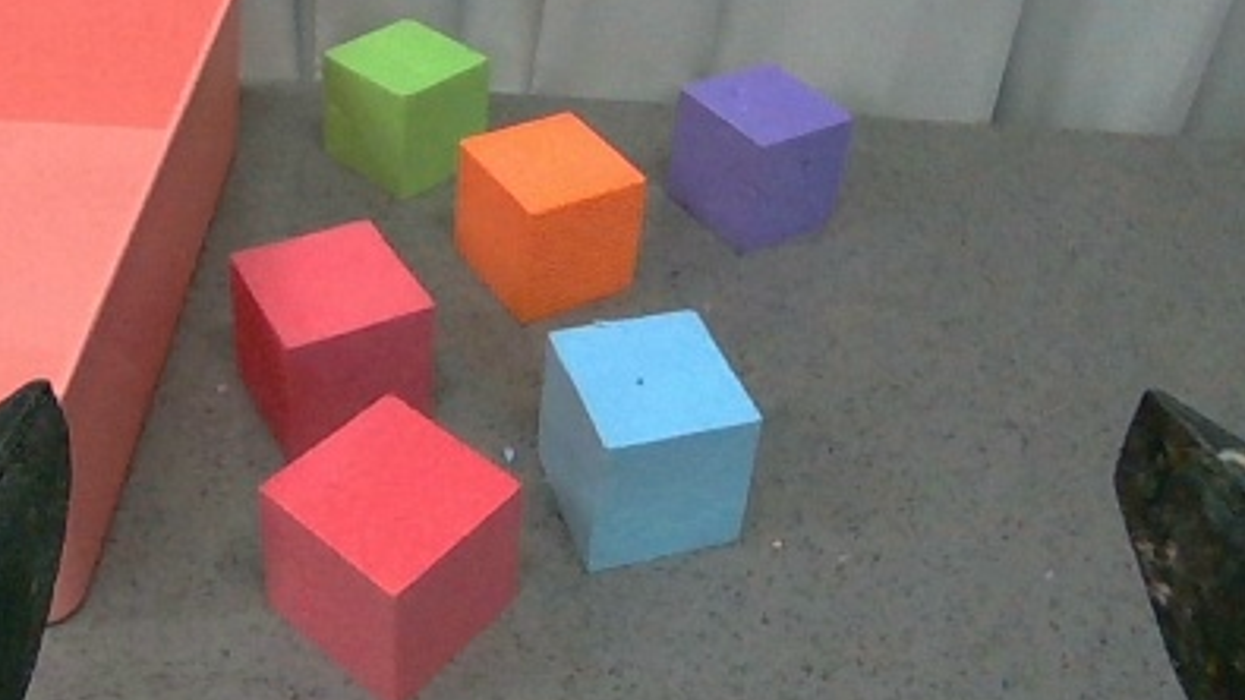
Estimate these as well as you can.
**In the camera view, which way is the resting block at pixel (550, 200) from the purple cube at pixel (761, 143): left or right?**
left

**I'm curious, is the purple cube at pixel (761, 143) wider than 2 inches?**
Yep.

**Is the resting block at pixel (550, 200) too wide to go between the gripper's fingers at their full opening of 1.4 inches?**
Yep.

